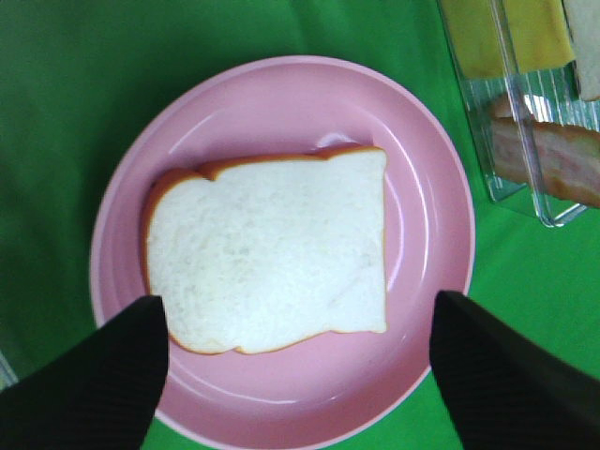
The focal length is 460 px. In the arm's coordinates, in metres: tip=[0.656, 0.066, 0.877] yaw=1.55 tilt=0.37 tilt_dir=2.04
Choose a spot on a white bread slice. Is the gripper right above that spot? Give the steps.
White bread slice: at (263, 246)
Spot straight below the gripper: (220, 227)
Gap right in the image ≈ 0.022 m
Gap up in the image ≈ -0.011 m
Image right, in the arm's axes = (cos(yaw), sin(yaw)) = (cos(1.55), sin(1.55)) = (0.021, 1.000)
Image up, in the arm's axes = (-sin(yaw), cos(yaw)) = (-1.000, 0.021)
Move = gap right · image right + gap up · image up = 0.022 · (0.021, 1.000) + (-0.011) · (-1.000, 0.021) = (0.011, 0.022) m
Target = tip + move = (0.656, 0.066) + (0.011, 0.022) = (0.667, 0.088) m
Distance to move = √(0.011² + 0.022²) = 0.025 m
Lined up (within 0.02 m)? 0.025 ≥ 0.02, so no
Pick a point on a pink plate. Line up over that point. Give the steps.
Pink plate: at (309, 394)
Spot straight below the gripper: (220, 227)
Gap right in the image ≈ 0.054 m
Gap up in the image ≈ -0.105 m
Image right, in the arm's axes = (cos(yaw), sin(yaw)) = (cos(1.55), sin(1.55)) = (0.021, 1.000)
Image up, in the arm's axes = (-sin(yaw), cos(yaw)) = (-1.000, 0.021)
Move = gap right · image right + gap up · image up = 0.054 · (0.021, 1.000) + (-0.105) · (-1.000, 0.021) = (0.106, 0.052) m
Target = tip + move = (0.656, 0.066) + (0.106, 0.052) = (0.762, 0.118) m
Distance to move = √(0.106² + 0.052²) = 0.118 m
Already lined up (within 0.02 m)? 0.118 ≥ 0.02, so no
